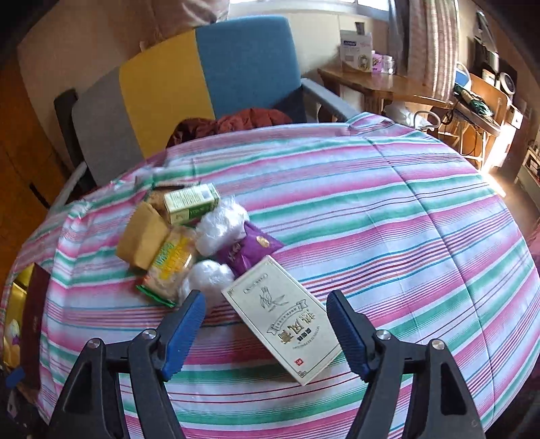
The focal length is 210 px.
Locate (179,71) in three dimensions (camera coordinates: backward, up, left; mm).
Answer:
(-572, 652, 340)

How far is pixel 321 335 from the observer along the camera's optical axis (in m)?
0.125

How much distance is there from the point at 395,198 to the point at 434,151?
229 millimetres

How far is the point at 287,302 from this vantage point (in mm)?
146

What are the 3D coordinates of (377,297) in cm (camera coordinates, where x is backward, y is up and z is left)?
(-17.7, -6.1, -11.1)

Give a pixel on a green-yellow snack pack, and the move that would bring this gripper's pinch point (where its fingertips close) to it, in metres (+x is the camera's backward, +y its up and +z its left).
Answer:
[169,267], offset (-0.088, 0.001, 0.111)

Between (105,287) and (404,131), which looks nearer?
(105,287)

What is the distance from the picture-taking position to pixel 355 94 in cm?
95.7

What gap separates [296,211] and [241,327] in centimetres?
15.4

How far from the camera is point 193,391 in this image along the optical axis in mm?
148

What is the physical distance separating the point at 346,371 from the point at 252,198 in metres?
0.240

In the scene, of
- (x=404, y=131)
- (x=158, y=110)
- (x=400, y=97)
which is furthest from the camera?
(x=158, y=110)

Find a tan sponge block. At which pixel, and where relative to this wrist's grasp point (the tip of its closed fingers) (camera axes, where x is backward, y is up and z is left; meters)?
(143,238), offset (-0.088, 0.033, 0.146)

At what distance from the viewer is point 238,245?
207mm

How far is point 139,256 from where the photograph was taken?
213 millimetres

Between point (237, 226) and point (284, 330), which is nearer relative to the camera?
point (284, 330)

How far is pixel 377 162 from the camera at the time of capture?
0.984 ft

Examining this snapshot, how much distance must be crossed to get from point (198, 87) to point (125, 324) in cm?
82.5

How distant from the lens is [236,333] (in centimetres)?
18.2

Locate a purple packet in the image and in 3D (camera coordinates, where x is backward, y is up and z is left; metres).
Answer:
(250,248), at (-0.202, -0.012, 0.015)

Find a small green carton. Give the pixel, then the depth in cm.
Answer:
[191, 203], 24.2 cm
